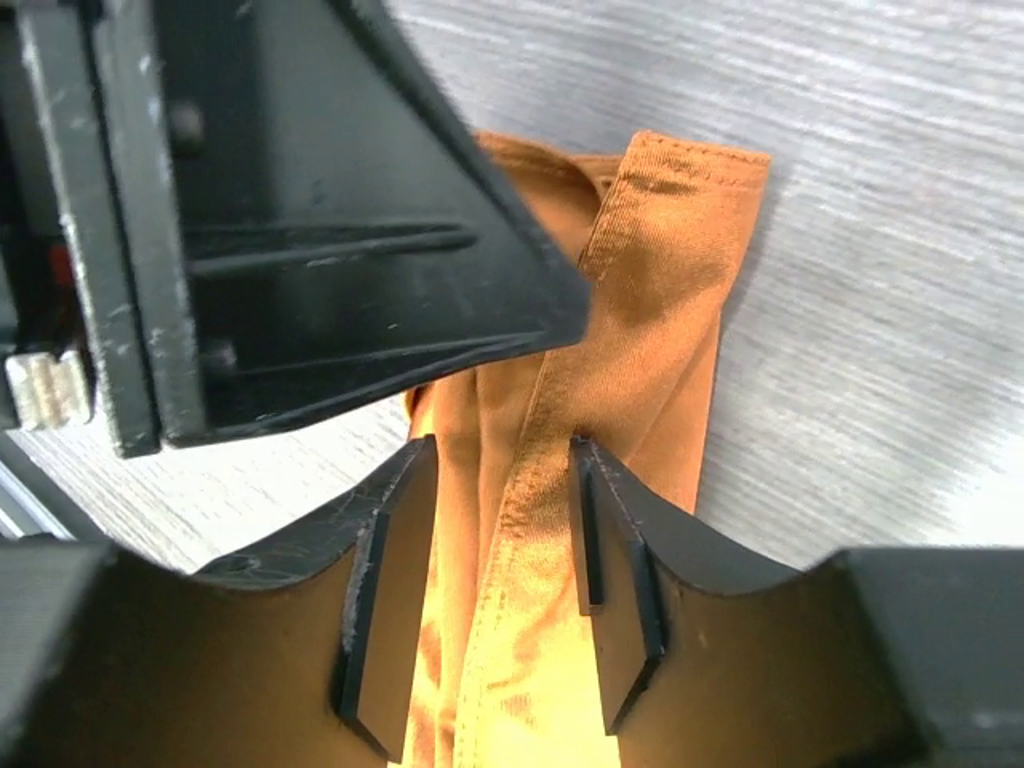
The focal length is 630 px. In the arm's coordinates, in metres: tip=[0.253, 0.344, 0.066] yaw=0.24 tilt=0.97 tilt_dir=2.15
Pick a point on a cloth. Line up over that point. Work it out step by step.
Cloth: pixel (652, 223)
Spot straight below the gripper: (518, 455)
Error right in the picture ≈ 0.031 m
Error up in the picture ≈ 0.057 m
Picture right, in the arm's axes = (cos(yaw), sin(yaw)) = (cos(0.24), sin(0.24)) = (0.971, 0.238)
Picture up, in the arm's axes = (-sin(yaw), cos(yaw)) = (-0.238, 0.971)
Move = error right * picture right + error up * picture up = 0.031 * (0.971, 0.238) + 0.057 * (-0.238, 0.971) = (0.017, 0.063) m
Goal = tip + move = (0.253, 0.344) + (0.017, 0.063) = (0.270, 0.407) m
Length of the move = sqrt(0.017^2 + 0.063^2) = 0.065 m
Already lined up (within 0.02 m)? 0.065 >= 0.02, so no
